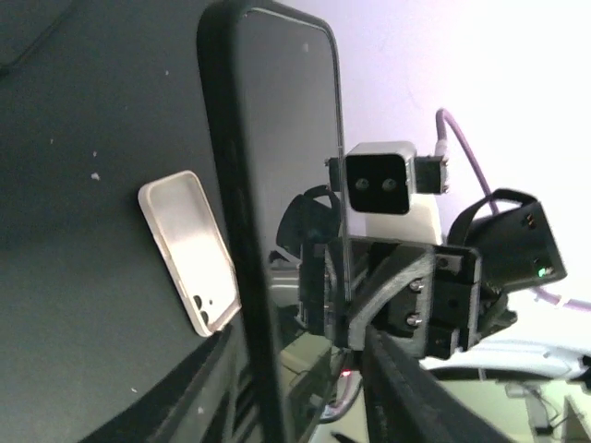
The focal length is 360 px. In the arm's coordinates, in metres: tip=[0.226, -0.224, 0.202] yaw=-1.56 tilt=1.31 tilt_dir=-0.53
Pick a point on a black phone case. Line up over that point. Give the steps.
Black phone case: pixel (216, 32)
Where the gripper would land: left of the picture
Gap right in the picture ≈ -0.051 m, ignoring height (the point only appears right of the landing spot because of the viewpoint)
Gap up in the picture ≈ 0.065 m
Picture right, in the arm's axes = (cos(yaw), sin(yaw)) = (cos(-1.56), sin(-1.56)) = (0.011, -1.000)
Picture up, in the arm's axes = (-sin(yaw), cos(yaw)) = (1.000, 0.011)
Move = gap right · picture right + gap up · picture up = -0.051 · (0.011, -1.000) + 0.065 · (1.000, 0.011) = (0.064, 0.052) m
Target = tip + move = (0.226, -0.224) + (0.064, 0.052) = (0.290, -0.172) m
Length of the move = √(0.064² + 0.052²) = 0.082 m
Lined up to begin with (within 0.02 m)? 0.082 ≥ 0.02, so no
